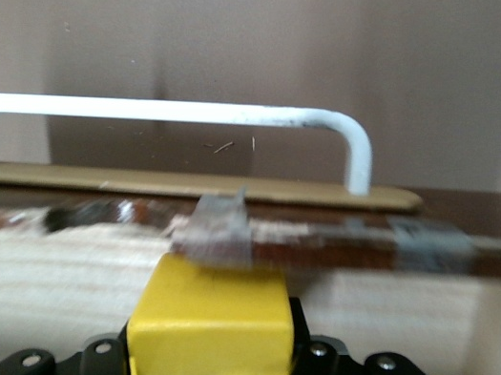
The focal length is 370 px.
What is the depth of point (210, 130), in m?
0.30
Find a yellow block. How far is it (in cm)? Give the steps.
Position in the image: (210, 333)
Edges: (127, 332), (292, 332)
Size in the image = 292 - 127 = 165 px
True size ~ 4.9 cm
Depth = focal length * true size / size in the image = 370 * 4.9 / 165 = 11.0 cm
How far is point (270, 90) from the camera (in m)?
0.28
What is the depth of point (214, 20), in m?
0.28
